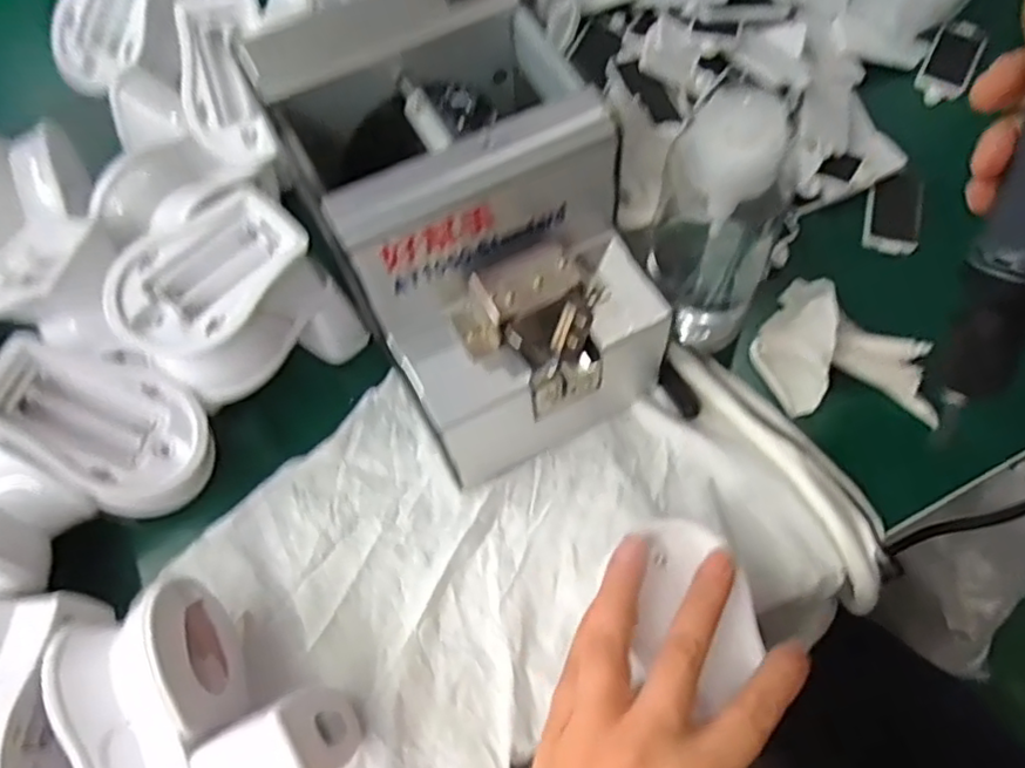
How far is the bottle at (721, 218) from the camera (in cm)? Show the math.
Opposite edges: (745, 84), (699, 352)
Actual span ≈ 13.5 cm
Apparent span = sqrt((745 - 699)^2 + (352 - 84)^2) = 272 px
Focal length ≈ 710 px
Depth = focal length * actual span / apparent span = 710 * 13.5 / 272 = 35.2 cm
